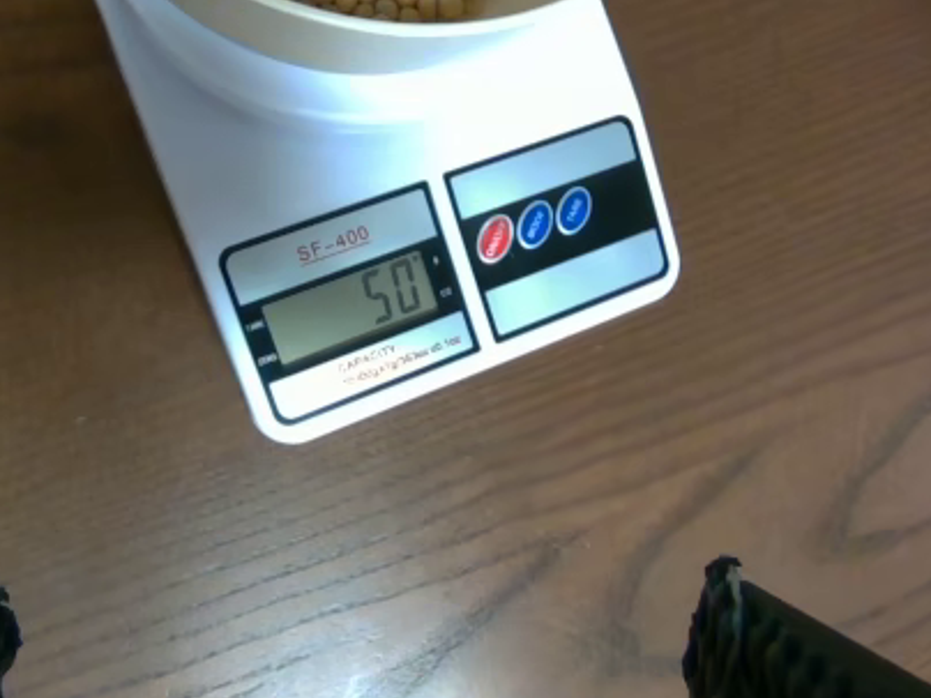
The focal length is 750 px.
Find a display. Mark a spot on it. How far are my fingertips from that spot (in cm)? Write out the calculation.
Where the fingertips would meet: pixel (349, 621), depth: about 9.5 cm
Display: pixel (367, 300), depth: about 22.6 cm
Forward = object depth - fingertip depth = 22.6 - 9.5 = 13.1 cm
Right of the fingertips: about 0.4 cm
Down from the fingertips: about -5.0 cm
Straight-line distance = sqrt(forward^2 + right^2 + down^2) = sqrt(13.1^2 + 0.4^2 + (-5.0)^2) = 14.0 cm
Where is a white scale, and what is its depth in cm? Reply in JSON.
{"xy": [425, 208], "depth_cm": 22.8}
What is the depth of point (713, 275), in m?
0.27
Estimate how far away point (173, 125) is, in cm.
21.2
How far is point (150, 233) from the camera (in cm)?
23.2
